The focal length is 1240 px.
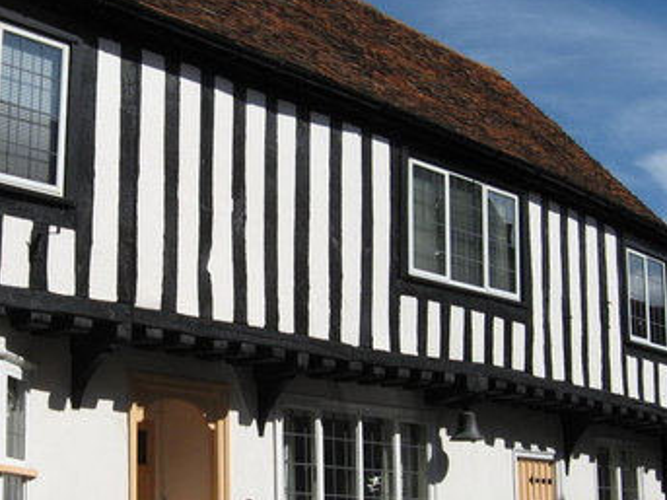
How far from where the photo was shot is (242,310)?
1095cm

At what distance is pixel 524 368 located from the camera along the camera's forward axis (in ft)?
47.1

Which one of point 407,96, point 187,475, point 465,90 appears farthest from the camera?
point 465,90

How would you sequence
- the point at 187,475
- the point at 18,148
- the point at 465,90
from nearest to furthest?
1. the point at 18,148
2. the point at 187,475
3. the point at 465,90

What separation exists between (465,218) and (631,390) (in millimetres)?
3892

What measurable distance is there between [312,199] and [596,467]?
6.61 meters

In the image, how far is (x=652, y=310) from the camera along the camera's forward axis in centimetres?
1728

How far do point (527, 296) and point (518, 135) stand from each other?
2.79m

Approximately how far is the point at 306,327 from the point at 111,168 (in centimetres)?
254

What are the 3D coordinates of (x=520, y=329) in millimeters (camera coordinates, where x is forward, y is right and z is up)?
(14429, 2131, -919)

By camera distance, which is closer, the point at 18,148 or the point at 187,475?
the point at 18,148

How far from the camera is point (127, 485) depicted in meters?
10.2

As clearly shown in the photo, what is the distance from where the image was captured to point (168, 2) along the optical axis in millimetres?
11266

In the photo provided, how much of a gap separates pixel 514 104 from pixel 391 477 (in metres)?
7.40

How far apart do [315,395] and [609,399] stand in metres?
4.93

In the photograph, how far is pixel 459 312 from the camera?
13.6 m

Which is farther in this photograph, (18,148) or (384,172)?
(384,172)

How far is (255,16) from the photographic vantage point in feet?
42.8

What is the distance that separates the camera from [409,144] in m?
13.4

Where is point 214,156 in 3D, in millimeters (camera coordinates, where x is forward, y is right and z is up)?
(11095, -1059, 833)

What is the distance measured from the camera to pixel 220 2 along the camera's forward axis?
12.6 metres

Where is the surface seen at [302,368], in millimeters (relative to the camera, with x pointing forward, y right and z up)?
(11357, -284, -1086)
